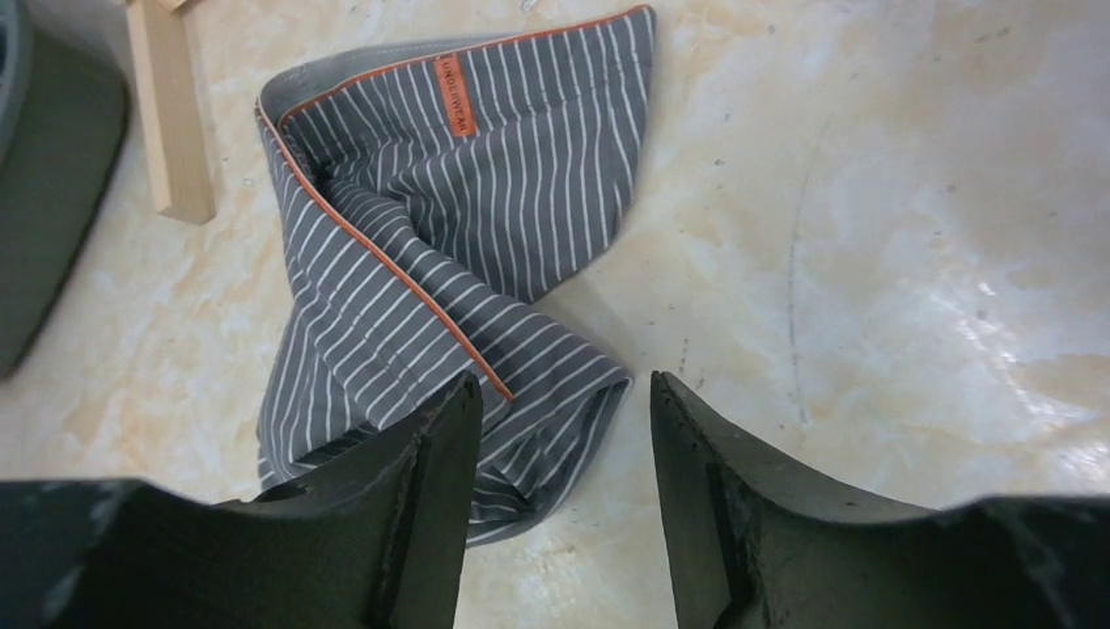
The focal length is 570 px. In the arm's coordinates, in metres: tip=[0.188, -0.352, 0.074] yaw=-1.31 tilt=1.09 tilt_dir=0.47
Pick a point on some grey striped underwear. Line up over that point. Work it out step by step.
Grey striped underwear: pixel (452, 147)
Spot straight below the gripper: (623, 396)
Error right in the picture ≈ -0.063 m
Error up in the picture ≈ 0.099 m
Picture right, in the arm's axes = (cos(yaw), sin(yaw)) = (cos(-1.31), sin(-1.31)) = (0.258, -0.966)
Picture up, in the arm's axes = (-sin(yaw), cos(yaw)) = (0.966, 0.258)
Move = error right × picture right + error up × picture up = -0.063 × (0.258, -0.966) + 0.099 × (0.966, 0.258) = (0.079, 0.086) m
New position = tip + move = (0.188, -0.352) + (0.079, 0.086) = (0.267, -0.266) m
Length of the move = √(0.079² + 0.086²) = 0.117 m
Lined up before the move (within 0.02 m)? 0.117 ≥ 0.02, so no
